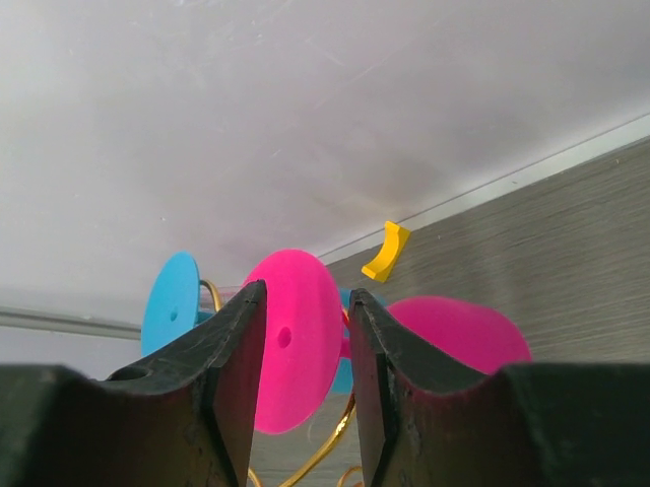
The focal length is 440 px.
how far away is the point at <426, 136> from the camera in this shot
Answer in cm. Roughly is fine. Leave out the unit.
44
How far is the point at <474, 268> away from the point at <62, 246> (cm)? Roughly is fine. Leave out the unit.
53
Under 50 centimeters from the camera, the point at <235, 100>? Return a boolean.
True
